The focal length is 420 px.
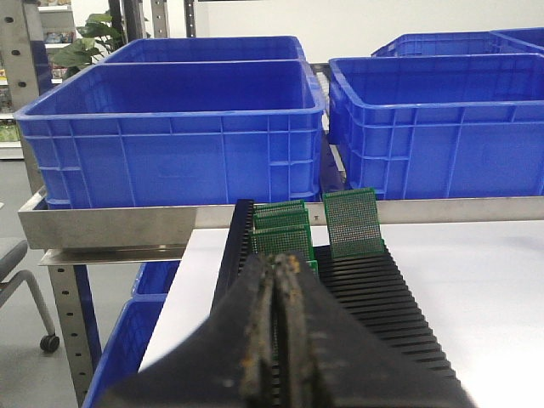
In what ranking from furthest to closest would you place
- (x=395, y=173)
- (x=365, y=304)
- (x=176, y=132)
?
(x=395, y=173), (x=176, y=132), (x=365, y=304)

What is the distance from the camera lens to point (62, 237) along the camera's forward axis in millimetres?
643

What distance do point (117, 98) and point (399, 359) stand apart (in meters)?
0.89

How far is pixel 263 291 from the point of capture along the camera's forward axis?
10.2 centimetres

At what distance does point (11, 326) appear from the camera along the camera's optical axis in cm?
165.0

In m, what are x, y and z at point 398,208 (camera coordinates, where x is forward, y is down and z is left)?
(0.628, 0.035, -0.189)

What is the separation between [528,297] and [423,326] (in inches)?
6.53

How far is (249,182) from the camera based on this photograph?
62.0 cm

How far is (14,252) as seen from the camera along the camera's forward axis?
1235 millimetres

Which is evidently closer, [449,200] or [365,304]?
[365,304]

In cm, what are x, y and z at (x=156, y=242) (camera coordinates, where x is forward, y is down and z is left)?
(65.2, 9.0, 18.1)

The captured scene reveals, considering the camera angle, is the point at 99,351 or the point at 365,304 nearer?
the point at 365,304

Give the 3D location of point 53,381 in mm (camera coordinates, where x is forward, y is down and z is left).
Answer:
(1379, 644, 721)

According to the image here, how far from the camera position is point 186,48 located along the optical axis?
1.12 m

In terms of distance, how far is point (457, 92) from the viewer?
2.834 feet

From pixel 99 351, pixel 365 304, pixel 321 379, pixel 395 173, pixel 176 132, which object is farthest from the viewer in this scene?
pixel 99 351

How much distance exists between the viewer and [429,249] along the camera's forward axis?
1.801 feet

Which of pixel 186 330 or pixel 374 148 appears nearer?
pixel 186 330

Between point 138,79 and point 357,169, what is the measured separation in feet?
1.61

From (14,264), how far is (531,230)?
1.31 m

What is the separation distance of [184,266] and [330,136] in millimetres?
450

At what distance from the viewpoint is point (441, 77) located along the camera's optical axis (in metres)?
0.85

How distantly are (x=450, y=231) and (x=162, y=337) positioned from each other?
1.354ft
